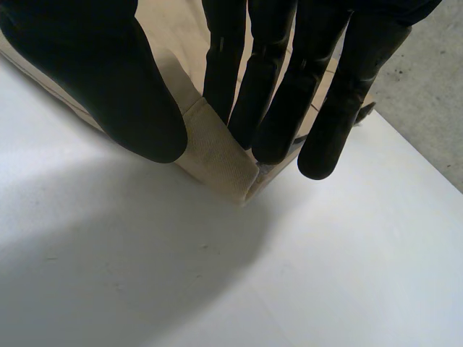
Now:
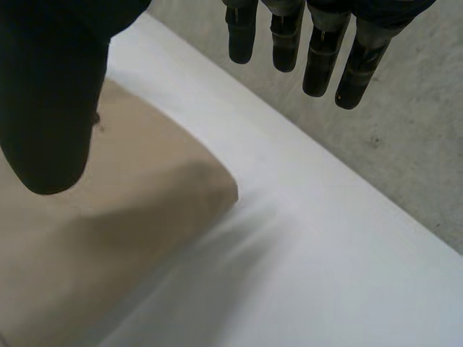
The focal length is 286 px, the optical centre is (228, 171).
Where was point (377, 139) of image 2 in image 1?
[401, 71]
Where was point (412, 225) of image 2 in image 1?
[421, 161]
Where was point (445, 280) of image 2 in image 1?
[445, 205]
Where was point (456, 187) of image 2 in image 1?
out of view
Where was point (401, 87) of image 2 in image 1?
[440, 11]
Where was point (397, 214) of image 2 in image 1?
[408, 149]
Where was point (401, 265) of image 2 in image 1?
[402, 180]
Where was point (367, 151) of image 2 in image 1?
[389, 84]
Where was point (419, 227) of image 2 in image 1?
[428, 165]
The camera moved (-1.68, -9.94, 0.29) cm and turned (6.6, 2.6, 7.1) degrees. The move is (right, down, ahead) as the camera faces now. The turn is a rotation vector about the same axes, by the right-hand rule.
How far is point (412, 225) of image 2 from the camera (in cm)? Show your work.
Match in image 1: (421, 161)
Lens distortion: small
Corrected for the turn = (421, 161) rotated by (-6.6, -2.6, -7.1) degrees = (402, 171)
Parallax in y = 171 − 225 = -54 px
Pixels from centre = 171 − 171 = 0 px
Depth = (focal length × move down − pixels from centre × move ahead) ÷ parallax = (286 × (-9.94) − 0 × 0.29) ÷ (-54) = (-2842.84 − 0) ÷ (-54) = -2842.84 ÷ (-54) = 52.6 cm
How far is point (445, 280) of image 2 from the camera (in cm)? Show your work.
Match in image 1: (445, 205)
Lens distortion: small
Corrected for the turn = (445, 205) rotated by (-6.6, -2.6, -7.1) degrees = (433, 211)
Parallax in y = 211 − 280 = -69 px
Pixels from centre = 211 − 171 = 40 px
Depth = (focal length × move down − pixels from centre × move ahead) ÷ parallax = (286 × (-9.94) − 40 × 0.29) ÷ (-69) = (-2842.84 − 11.6) ÷ (-69) = -2854.44 ÷ (-69) = 41.4 cm
